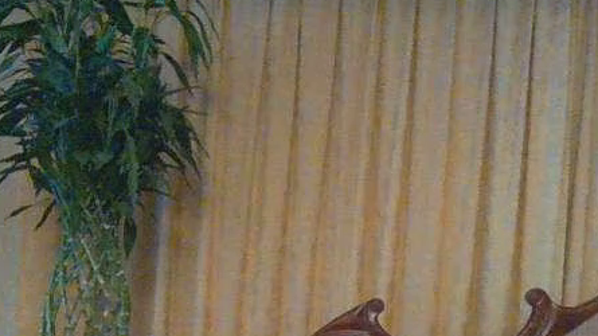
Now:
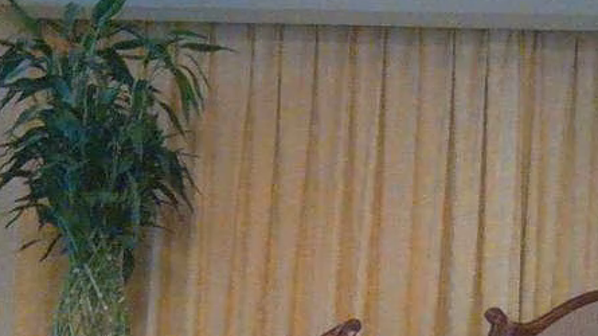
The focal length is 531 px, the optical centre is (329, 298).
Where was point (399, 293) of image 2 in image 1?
[428, 271]
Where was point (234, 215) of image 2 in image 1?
[248, 183]
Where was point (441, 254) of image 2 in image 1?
[476, 228]
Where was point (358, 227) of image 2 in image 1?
[383, 197]
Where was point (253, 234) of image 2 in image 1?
[269, 204]
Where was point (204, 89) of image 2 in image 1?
[215, 40]
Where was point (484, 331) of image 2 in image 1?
[524, 315]
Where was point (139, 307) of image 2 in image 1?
[146, 281]
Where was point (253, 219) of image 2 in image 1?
[269, 188]
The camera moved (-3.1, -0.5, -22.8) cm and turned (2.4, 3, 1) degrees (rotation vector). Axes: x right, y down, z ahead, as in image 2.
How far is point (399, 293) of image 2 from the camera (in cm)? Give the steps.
Match in image 1: (428, 271)
Lens distortion: small
With the camera's turn undone = (428, 271) rotated by (-2.4, -3, -1) degrees = (399, 292)
Parallax in y = 292 - 293 = -1 px, too small to triangulate
Depth by eye: about 262.4 cm
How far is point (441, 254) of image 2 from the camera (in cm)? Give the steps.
Match in image 1: (476, 228)
Lens distortion: small
With the camera's turn undone = (476, 228) rotated by (-2.4, -3, -1) degrees = (445, 249)
Parallax in y = 249 - 254 = -5 px, too small to triangulate
Depth by eye: about 261.4 cm
